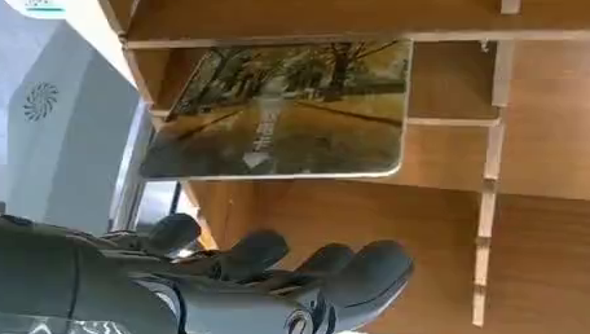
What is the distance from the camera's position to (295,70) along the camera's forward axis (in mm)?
114

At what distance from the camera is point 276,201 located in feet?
0.77

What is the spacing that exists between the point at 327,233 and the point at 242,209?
35mm

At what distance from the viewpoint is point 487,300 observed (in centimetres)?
20.1

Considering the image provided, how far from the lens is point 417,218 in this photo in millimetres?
219

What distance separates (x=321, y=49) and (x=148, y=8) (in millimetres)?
45

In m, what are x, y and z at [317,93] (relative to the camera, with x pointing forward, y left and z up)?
(0.107, -0.004, 0.014)

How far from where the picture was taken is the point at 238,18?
122mm

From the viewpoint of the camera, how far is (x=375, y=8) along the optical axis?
115 mm

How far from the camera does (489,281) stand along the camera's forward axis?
0.666ft

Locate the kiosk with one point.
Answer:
[57, 137]

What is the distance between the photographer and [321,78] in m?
0.11

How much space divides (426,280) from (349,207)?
39mm

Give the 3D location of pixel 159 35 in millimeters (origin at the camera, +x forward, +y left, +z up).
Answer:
(126, 31, 30)
